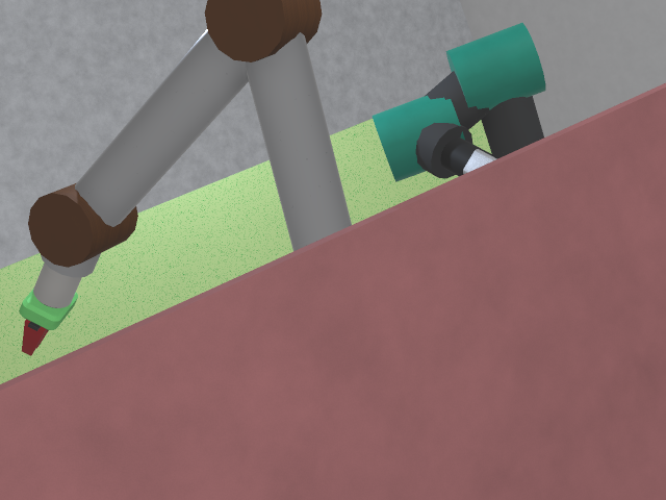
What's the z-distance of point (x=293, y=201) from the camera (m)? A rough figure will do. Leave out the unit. 1.2
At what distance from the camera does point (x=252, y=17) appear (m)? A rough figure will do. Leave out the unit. 1.1
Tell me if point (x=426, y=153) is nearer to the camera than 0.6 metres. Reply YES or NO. NO
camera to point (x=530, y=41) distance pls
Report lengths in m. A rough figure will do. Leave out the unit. 1.4
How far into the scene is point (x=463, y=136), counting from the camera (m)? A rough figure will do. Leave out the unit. 1.5
